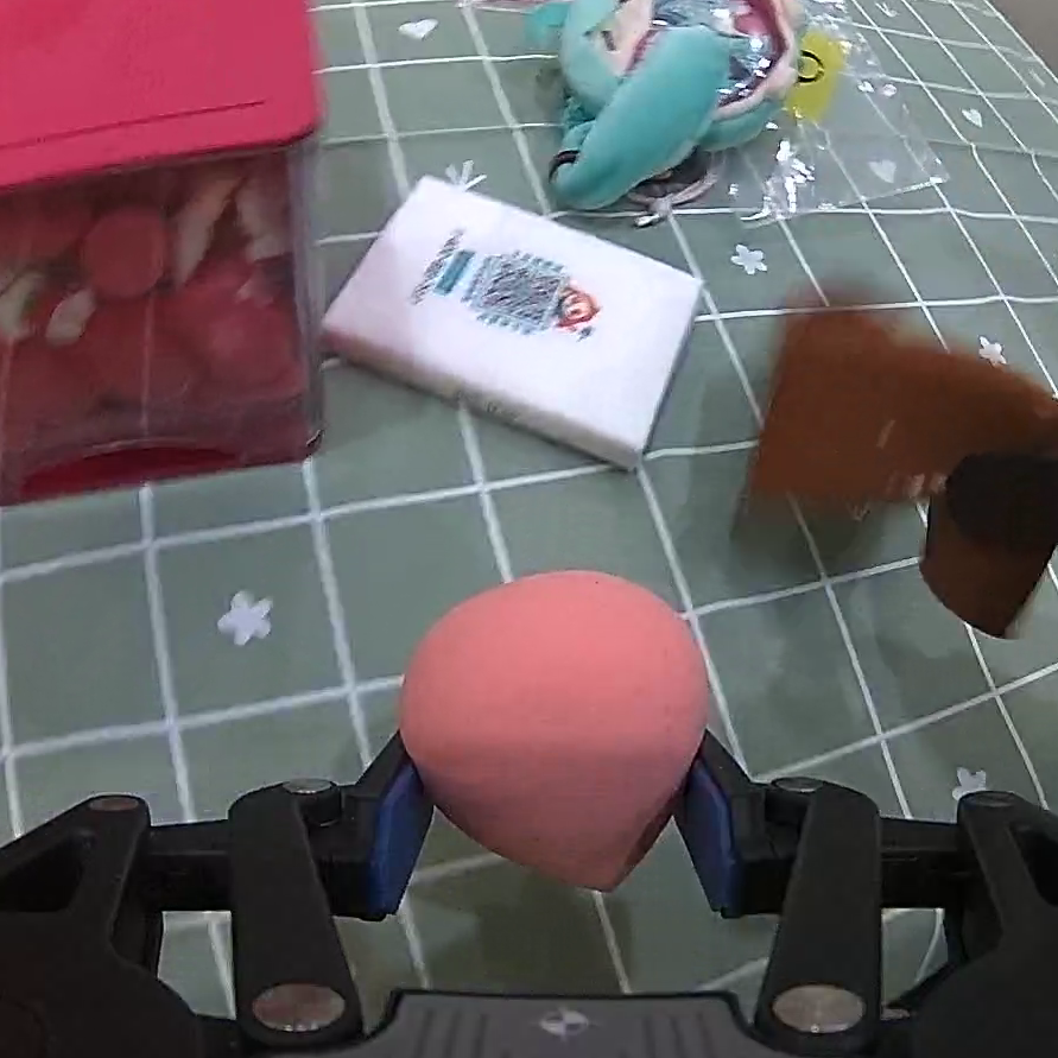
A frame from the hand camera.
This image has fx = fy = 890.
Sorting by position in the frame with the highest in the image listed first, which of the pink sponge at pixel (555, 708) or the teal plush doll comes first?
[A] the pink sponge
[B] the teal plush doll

[B]

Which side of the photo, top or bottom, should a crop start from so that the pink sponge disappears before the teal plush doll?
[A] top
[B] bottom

[B]

